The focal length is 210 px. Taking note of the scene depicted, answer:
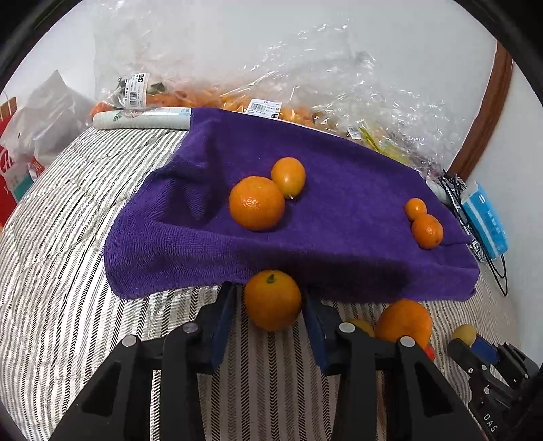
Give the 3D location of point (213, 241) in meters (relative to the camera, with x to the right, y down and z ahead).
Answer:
(-0.027, 0.003, 0.103)

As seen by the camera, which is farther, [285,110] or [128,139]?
[285,110]

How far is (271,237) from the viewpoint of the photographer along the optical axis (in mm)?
152

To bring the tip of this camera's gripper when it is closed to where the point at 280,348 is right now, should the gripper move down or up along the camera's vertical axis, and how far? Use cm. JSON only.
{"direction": "down", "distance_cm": 3.1}

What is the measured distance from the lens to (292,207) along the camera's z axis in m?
0.184

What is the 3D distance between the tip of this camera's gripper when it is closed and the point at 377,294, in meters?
0.082

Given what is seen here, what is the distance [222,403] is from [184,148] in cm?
18.7

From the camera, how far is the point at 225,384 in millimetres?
89

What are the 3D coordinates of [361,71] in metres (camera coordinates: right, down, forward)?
(0.184, -0.322, 0.283)

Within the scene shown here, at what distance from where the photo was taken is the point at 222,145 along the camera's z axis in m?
0.204

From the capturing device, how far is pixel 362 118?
0.977ft

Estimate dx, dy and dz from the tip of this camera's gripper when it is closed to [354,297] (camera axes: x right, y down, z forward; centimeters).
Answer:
(6.1, 0.9, 0.4)

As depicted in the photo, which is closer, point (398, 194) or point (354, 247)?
point (354, 247)

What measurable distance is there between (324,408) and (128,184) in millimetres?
240

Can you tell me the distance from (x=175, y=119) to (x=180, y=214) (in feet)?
0.668

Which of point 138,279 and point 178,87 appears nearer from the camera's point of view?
point 138,279

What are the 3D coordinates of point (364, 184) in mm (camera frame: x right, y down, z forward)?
(127, -67, 249)

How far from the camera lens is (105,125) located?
0.721 feet

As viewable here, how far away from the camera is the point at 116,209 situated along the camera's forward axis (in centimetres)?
14.5

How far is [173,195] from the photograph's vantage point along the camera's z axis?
119 millimetres

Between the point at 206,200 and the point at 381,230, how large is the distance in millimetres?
172

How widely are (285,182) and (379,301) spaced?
125mm

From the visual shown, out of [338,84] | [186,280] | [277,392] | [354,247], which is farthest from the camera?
[338,84]

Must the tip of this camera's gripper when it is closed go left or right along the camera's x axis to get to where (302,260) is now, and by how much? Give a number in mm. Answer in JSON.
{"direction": "right", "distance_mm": 19}

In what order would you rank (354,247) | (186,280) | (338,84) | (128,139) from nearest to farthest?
(186,280)
(354,247)
(128,139)
(338,84)

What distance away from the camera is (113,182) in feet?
0.538
